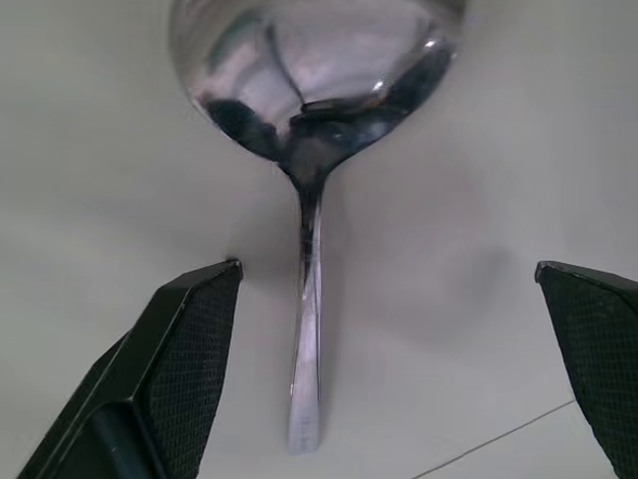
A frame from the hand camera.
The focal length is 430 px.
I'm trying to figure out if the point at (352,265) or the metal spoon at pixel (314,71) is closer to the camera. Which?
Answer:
The metal spoon at pixel (314,71).
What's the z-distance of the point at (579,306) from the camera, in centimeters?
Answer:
About 8.3 cm.
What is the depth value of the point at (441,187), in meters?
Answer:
About 0.100 m.
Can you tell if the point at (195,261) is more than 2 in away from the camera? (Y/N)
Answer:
Y.
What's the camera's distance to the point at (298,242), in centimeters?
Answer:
About 10.0 cm.
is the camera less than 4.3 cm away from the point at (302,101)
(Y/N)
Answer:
N.
